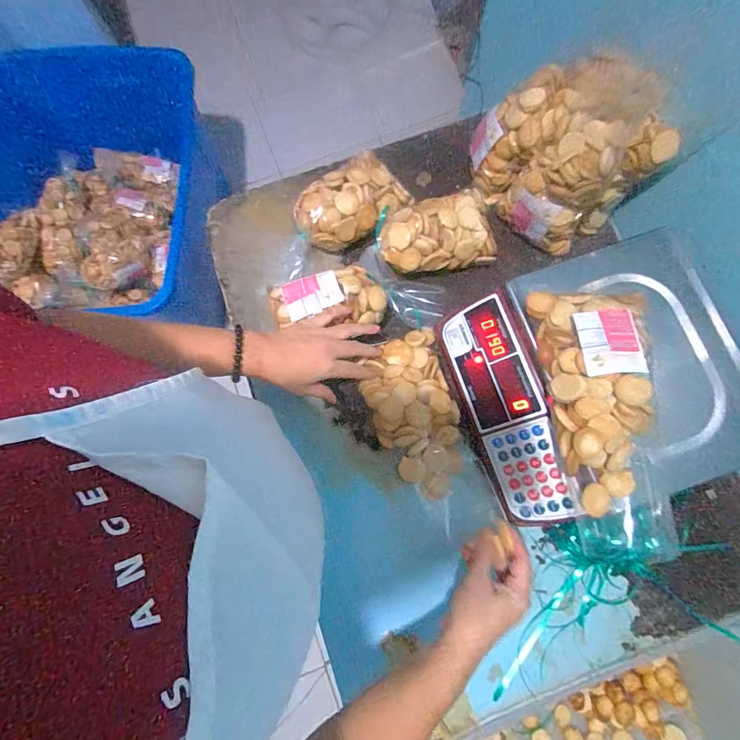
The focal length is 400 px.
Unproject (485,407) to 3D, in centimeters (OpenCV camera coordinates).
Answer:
(15.2, 5.0, 52.6)

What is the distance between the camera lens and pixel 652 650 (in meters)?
0.510

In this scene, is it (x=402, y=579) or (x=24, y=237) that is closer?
(x=402, y=579)

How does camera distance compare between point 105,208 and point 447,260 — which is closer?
point 447,260

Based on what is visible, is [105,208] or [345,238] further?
[105,208]

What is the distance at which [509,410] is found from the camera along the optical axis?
513 mm

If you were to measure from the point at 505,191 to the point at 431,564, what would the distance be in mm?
543

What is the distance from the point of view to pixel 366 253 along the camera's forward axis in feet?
1.836

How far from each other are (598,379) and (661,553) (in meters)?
0.296

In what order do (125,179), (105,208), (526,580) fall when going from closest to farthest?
(526,580)
(105,208)
(125,179)

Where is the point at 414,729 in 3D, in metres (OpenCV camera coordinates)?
(0.038, 0.307, 0.343)

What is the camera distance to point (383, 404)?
0.533m

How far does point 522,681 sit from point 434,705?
0.225 metres

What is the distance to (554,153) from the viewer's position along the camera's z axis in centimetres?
47.8

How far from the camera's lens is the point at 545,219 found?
53.4 centimetres

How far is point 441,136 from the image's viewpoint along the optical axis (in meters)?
0.668

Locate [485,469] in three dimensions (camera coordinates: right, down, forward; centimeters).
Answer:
(14.9, 12.9, 51.8)

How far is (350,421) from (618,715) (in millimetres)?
684

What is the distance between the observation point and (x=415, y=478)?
1.781 ft

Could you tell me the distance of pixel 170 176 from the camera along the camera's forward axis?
126.7 cm

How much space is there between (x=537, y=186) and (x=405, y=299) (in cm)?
21.8

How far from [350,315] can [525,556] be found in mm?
347

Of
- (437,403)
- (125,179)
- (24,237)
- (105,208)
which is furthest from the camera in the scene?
(125,179)
